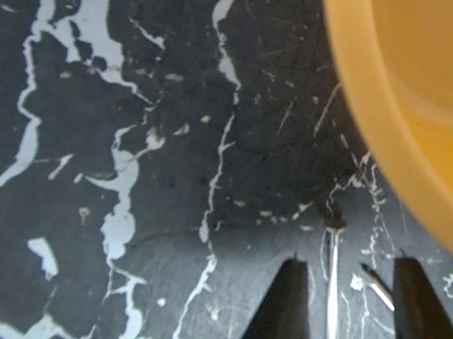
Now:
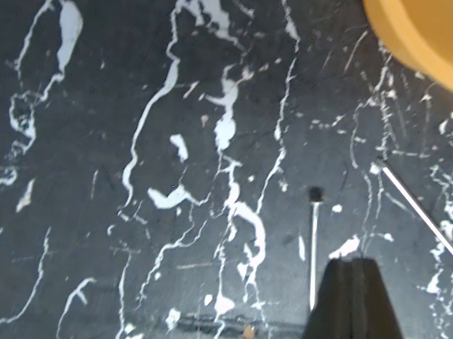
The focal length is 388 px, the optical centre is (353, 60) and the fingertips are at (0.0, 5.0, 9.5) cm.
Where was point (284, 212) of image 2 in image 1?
out of view
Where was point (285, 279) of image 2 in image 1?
out of view
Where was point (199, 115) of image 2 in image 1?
[75, 206]
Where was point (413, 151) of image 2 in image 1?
[418, 255]
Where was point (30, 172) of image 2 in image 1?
out of view
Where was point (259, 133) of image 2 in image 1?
[174, 233]
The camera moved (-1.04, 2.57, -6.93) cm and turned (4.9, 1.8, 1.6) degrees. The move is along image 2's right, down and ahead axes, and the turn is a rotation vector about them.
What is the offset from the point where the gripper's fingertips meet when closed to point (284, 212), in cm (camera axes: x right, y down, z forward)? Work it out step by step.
In image 1: out of view, so can't triangulate
Depth by eye ≈ 17.3 cm
Right of the camera ≈ -3.1 cm
Down from the camera ≈ 6.4 cm
Offset = (right, down, depth) − fingertips = (-3.1, 6.4, 17.3) − (0.0, 5.0, 9.5) = (-3.1, 1.4, 7.8) cm
Between the fingers? no
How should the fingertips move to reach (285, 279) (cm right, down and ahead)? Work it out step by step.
In image 1: out of view, so can't triangulate
Depth by eye ≈ 17.2 cm
Right of the camera ≈ -3.0 cm
Down from the camera ≈ 9.1 cm
Offset = (right, down, depth) − fingertips = (-3.0, 9.1, 17.2) − (0.0, 5.0, 9.5) = (-3.0, 4.1, 7.7) cm
Between the fingers? no
